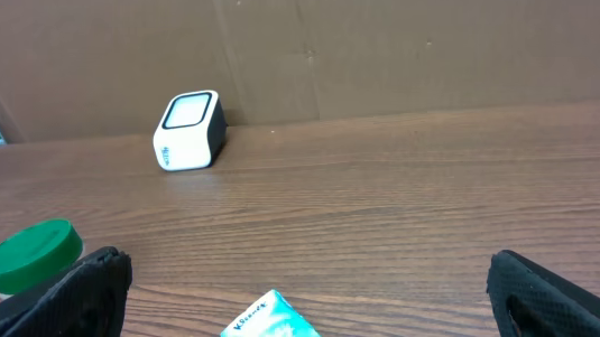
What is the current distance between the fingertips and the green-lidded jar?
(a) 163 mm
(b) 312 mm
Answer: b
